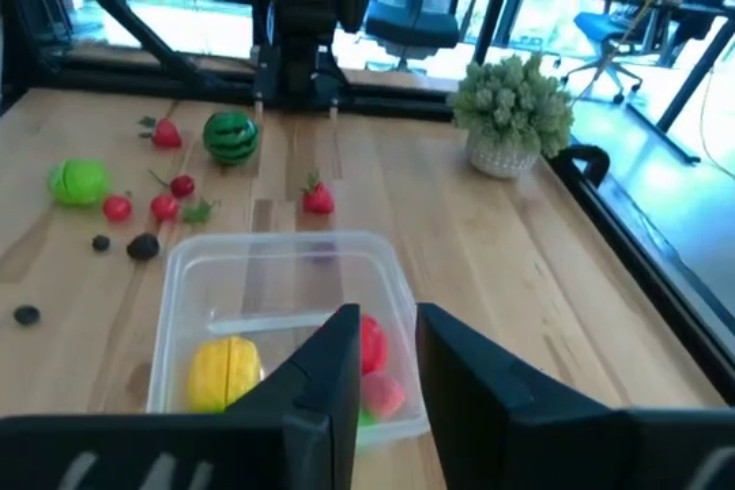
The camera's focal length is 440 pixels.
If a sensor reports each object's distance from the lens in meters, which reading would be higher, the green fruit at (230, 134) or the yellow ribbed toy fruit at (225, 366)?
The green fruit
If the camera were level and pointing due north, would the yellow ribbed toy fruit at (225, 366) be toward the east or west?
West
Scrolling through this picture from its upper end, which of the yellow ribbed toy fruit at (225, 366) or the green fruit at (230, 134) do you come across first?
The green fruit
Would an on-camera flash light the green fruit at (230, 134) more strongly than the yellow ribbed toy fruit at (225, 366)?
No
